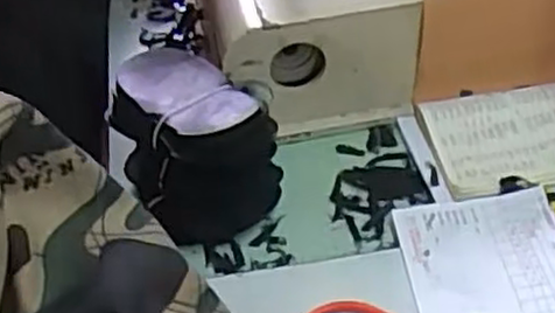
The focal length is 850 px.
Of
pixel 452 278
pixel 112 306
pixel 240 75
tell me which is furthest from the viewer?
pixel 240 75

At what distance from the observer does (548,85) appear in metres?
0.919

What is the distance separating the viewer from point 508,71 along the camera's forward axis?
904 millimetres

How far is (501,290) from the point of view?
733 mm

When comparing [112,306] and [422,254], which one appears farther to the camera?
[422,254]

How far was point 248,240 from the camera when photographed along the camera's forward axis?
80.7 centimetres

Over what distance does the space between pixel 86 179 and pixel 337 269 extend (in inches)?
15.93

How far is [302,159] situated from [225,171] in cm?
13.2

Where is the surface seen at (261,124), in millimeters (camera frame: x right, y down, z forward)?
(-15, -30, 794)

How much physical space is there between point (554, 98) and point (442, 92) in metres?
0.117

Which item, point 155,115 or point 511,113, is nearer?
point 155,115

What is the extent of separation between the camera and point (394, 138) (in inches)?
34.92

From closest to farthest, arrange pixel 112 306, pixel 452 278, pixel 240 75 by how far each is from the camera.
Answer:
pixel 112 306 → pixel 452 278 → pixel 240 75

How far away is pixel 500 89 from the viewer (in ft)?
2.983

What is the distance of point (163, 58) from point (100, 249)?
47.6 cm

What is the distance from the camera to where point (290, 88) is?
35.28 inches

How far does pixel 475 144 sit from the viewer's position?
86.1 cm

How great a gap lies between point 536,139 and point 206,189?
13.34 inches

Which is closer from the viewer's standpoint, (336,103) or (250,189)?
(250,189)

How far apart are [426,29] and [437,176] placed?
15.0 cm

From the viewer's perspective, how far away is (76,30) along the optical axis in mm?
981

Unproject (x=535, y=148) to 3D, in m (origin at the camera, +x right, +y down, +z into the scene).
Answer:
(0.257, -0.008, 0.849)

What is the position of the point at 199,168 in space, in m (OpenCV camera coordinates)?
(-0.070, 0.011, 0.762)
